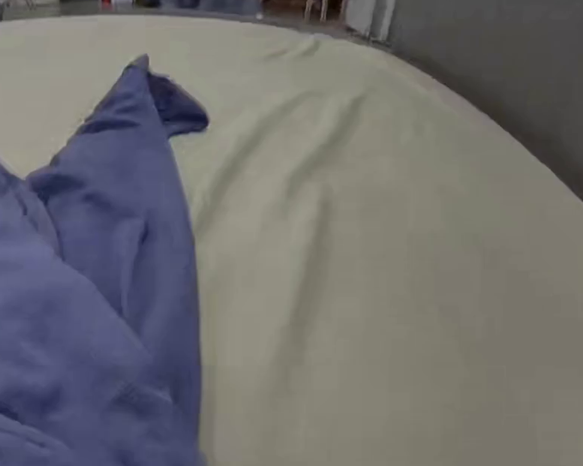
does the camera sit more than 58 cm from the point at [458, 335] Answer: no
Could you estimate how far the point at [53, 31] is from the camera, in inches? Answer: 32.8 in
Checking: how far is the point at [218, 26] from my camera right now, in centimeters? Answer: 103.6 cm
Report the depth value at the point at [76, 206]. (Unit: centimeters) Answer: 25.7 cm
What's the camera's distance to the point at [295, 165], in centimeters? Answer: 38.7 cm
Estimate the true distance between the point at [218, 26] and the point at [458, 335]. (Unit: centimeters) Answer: 100.7 cm
